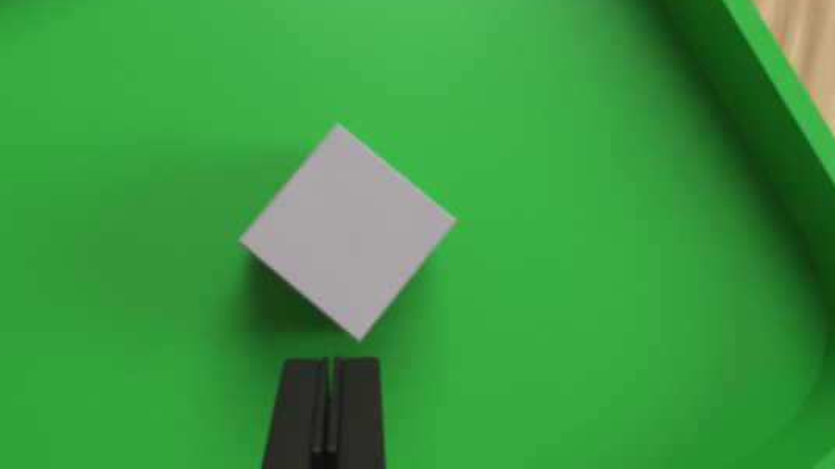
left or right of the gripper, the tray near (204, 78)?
left
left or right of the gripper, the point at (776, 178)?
right
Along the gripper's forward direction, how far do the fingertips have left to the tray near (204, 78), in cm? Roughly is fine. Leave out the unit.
13
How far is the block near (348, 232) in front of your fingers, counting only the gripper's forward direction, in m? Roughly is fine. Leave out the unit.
0.08
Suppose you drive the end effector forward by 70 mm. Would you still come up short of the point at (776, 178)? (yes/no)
yes
